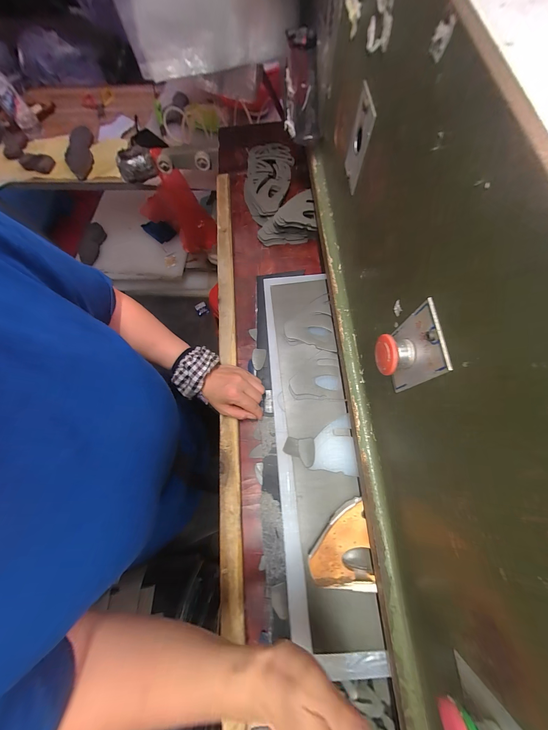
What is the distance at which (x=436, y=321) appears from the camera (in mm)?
192

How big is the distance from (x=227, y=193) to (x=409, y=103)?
472 mm

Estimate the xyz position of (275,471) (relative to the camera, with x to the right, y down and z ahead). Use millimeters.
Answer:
(2, 180, 415)

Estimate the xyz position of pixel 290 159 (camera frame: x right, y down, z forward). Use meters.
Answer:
(0.042, -0.517, 0.619)

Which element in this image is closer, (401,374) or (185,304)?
(401,374)

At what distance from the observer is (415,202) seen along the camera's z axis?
0.694 feet

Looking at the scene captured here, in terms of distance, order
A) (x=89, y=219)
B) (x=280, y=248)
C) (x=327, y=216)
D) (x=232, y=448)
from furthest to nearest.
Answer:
(x=89, y=219)
(x=280, y=248)
(x=327, y=216)
(x=232, y=448)

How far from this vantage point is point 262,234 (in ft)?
1.848

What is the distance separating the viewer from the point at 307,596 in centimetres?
33.1

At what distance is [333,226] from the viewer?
0.448 meters

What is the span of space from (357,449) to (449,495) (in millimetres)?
152

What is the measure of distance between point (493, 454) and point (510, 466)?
0.45 inches

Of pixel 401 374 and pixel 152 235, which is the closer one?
pixel 401 374

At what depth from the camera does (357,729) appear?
17.9 cm

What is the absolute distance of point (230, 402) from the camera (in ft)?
1.295

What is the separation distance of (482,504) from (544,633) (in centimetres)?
5.9

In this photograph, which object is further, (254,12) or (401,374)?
(254,12)

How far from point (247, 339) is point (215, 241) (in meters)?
0.684

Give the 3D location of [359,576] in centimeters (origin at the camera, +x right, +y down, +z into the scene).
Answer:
(11.1, 27.5, 32.1)

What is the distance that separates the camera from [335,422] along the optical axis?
398 millimetres

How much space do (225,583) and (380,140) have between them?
1.987 feet

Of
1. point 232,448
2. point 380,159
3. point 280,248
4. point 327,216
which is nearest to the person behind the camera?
point 380,159

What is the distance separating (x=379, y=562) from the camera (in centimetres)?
30.2
